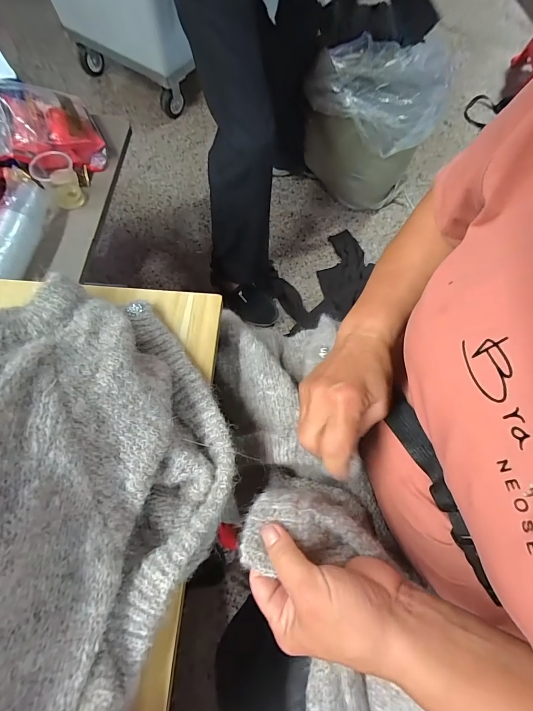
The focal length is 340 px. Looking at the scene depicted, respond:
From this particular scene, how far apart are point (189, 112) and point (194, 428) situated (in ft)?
5.249

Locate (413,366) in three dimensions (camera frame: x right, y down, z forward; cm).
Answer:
(9.8, 0.7, 23.0)

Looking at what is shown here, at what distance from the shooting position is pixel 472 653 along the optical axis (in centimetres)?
19.0

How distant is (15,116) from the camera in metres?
0.577

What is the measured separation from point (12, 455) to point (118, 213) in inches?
49.92

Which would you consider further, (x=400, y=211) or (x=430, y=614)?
(x=400, y=211)

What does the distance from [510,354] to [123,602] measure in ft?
0.958

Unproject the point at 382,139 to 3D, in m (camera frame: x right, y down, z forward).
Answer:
(0.342, -0.637, 1.016)

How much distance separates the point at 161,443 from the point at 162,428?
0.036 feet

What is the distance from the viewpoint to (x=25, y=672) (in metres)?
0.207

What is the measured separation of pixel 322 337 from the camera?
38.8cm

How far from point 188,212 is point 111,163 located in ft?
2.107

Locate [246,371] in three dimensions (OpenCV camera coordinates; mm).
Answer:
(-22, 17, 368)

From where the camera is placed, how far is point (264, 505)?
0.255 metres

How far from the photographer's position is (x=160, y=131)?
1.431 metres

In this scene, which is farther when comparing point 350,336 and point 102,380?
point 350,336

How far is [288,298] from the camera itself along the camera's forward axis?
1.164 m

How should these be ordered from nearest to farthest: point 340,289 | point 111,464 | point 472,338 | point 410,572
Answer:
point 472,338 < point 111,464 < point 410,572 < point 340,289

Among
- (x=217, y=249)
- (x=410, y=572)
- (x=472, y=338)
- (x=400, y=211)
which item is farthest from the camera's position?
(x=400, y=211)

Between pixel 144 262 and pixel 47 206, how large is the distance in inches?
23.70

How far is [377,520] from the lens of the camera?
33.2cm

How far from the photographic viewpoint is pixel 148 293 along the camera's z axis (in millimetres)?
368
